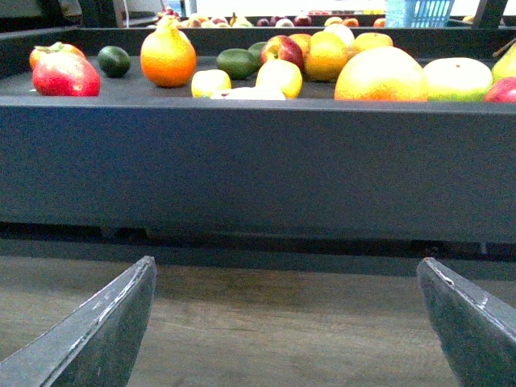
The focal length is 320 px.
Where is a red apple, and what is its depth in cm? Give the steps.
Pixel: (280, 47)
Opposite edges: (263, 47), (303, 55)
Size in pixels = √((303 - 263)² + (55 - 47)²) = 41 px
True size ≈ 7.2 cm
Depth = focal length × true size / size in pixels = 320 × 7.2 / 41 = 56.2 cm
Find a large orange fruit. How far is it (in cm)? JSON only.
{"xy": [162, 68], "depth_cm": 52.7}
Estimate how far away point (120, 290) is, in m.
0.080
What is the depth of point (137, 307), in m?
0.086
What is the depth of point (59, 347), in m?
0.063
